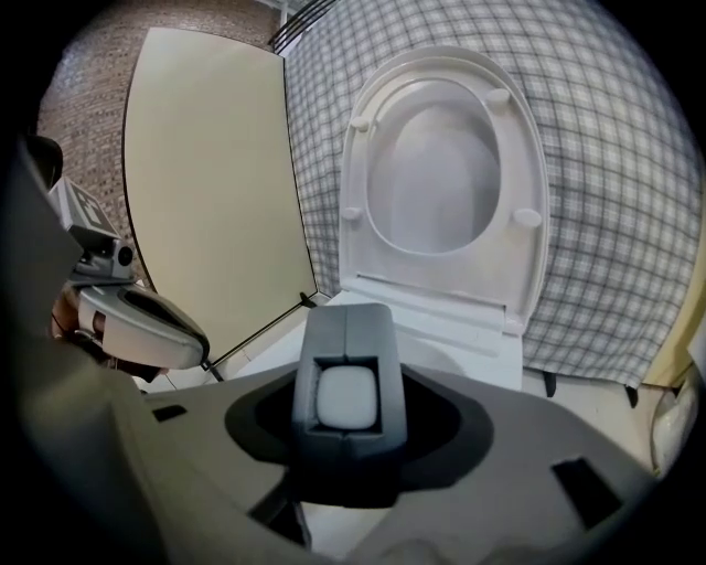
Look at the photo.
[request] Say whether the spot at (406, 299) sits closer to the lens than the spot at (248, 352) does. Write 1 for yes and 0 for no.
[reply] 1
[request] Need depth of the spot at (388, 295) from the camera. (Unit: m)
[reply] 0.318
[request] Where along the depth axis is the spot at (232, 151), counting from the camera in m?
[reply] 0.592
[request] How far is the spot at (280, 359) from where the picture was taken in m?
[reply] 0.238
[request] is the spot at (213, 258) closer than 0.99 meters to the camera
Write 1 for yes and 0 for no.
[reply] 1
[request] How far away does the spot at (277, 206) sit from the point where this was shot in m?
[reply] 0.878
[request] Please give distance of the spot at (248, 352) from the spot at (277, 206). (Unit: m)
[reply] 0.836
